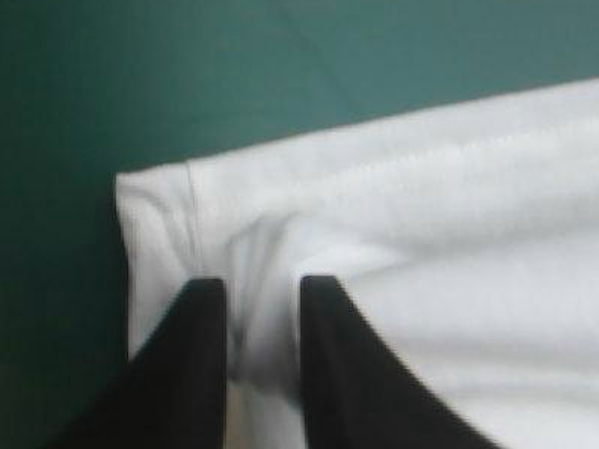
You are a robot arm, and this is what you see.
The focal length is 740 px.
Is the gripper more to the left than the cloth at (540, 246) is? Yep
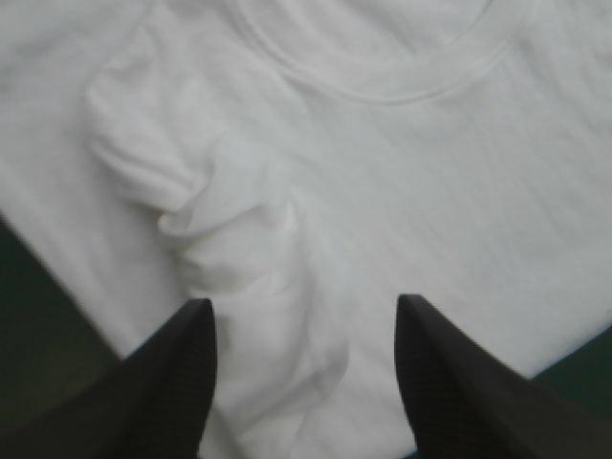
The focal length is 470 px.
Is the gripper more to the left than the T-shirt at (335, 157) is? Yep
